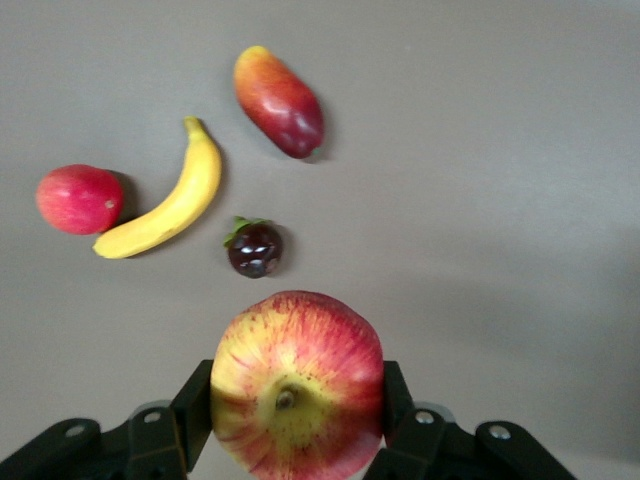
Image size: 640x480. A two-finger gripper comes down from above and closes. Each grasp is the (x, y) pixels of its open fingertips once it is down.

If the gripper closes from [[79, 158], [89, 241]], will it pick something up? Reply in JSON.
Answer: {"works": true}

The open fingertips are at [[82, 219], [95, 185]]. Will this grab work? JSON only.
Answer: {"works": false, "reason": "too_narrow"}

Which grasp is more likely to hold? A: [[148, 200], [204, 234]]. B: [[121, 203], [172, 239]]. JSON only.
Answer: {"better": "A", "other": "blocked"}

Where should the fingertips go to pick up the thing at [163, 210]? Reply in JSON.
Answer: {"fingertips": [[162, 195], [206, 227]]}

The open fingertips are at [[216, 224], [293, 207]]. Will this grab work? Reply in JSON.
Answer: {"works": false, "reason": "slips"}

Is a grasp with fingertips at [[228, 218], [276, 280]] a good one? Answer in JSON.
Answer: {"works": true}

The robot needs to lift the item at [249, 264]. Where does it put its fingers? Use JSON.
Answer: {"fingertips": [[235, 212], [277, 278]]}

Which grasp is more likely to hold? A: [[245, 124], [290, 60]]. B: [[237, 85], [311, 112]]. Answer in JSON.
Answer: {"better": "A", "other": "finger_hits_object"}

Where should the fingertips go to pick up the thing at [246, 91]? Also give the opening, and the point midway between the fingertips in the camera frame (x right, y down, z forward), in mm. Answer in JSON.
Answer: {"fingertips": [[252, 135], [309, 74]], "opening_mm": 85, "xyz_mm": [-44, -144, 401]}

